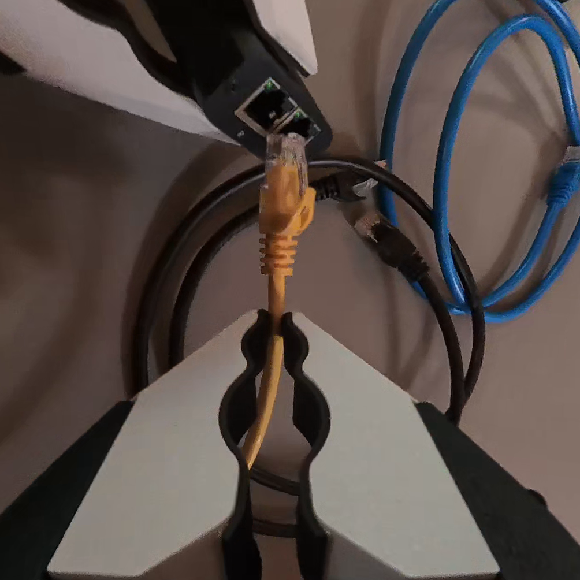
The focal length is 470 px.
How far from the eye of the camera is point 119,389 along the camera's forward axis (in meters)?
0.174

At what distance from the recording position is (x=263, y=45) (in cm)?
13.2

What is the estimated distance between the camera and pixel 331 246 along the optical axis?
0.221m

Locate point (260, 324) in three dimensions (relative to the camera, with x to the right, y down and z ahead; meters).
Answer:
(-0.008, 0.011, 0.125)

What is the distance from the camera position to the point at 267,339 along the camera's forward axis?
138 millimetres

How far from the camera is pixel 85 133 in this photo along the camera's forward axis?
17.4 centimetres

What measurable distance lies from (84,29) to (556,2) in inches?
9.69

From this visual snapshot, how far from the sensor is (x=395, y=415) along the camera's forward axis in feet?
0.297

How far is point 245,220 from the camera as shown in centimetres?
19.2

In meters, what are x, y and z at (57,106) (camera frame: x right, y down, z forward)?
(-0.081, -0.061, 0.171)

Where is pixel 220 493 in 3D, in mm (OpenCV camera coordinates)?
(-12, 34, 72)

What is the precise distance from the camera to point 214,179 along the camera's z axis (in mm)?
196

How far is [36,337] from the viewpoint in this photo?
0.162 metres

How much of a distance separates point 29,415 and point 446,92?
0.243m
